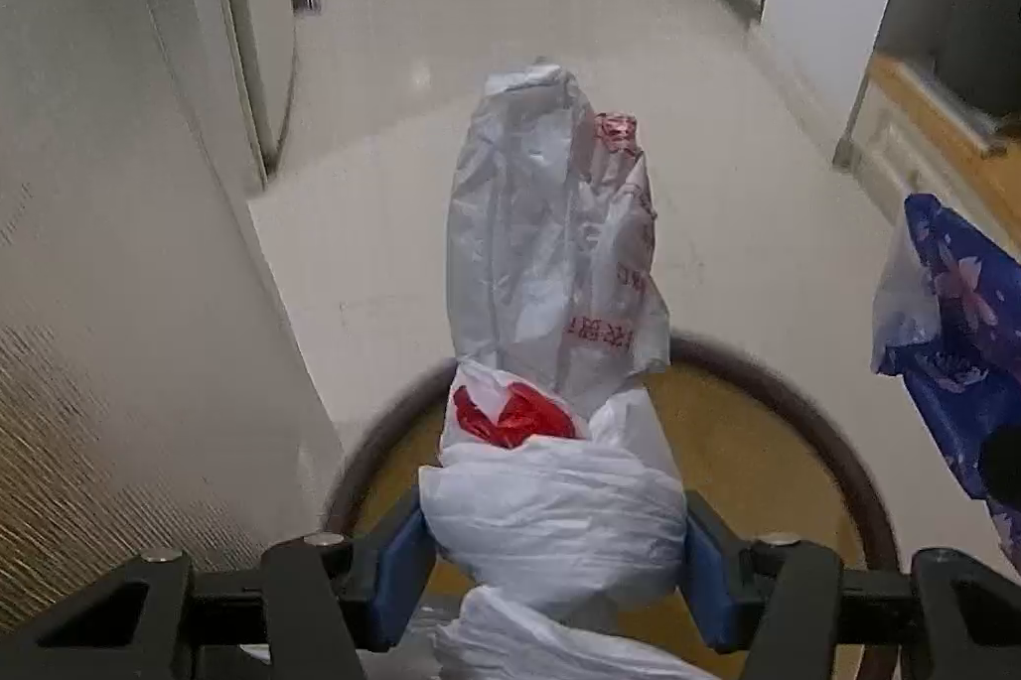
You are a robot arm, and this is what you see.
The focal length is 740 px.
the white bag near [556, 303] width estimate:
4 centimeters.
the round bin near [766, 460] to the blue bag near [981, 347] dist:
20 centimeters.
larger camera distance the blue bag near [981, 347] or the round bin near [766, 460]:
The round bin.
the white bag near [556, 303] distance from viewpoint:
14 centimeters.
